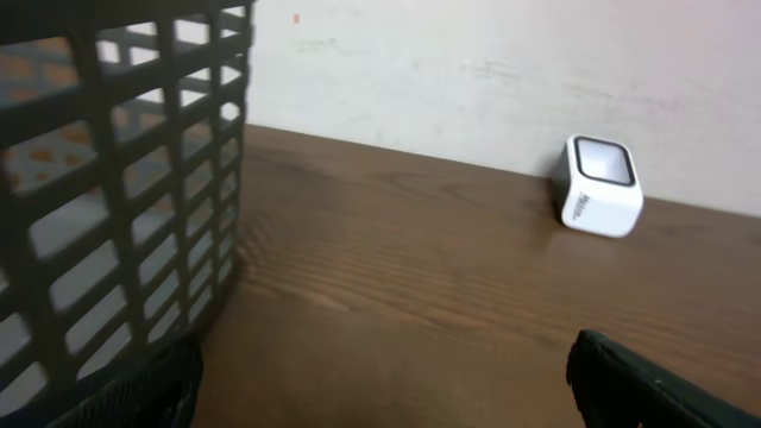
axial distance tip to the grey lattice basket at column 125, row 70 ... 5.9 centimetres.
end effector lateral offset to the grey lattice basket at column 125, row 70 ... Left: 8.2 centimetres.
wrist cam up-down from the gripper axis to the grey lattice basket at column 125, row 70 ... Up: 6.0 centimetres.
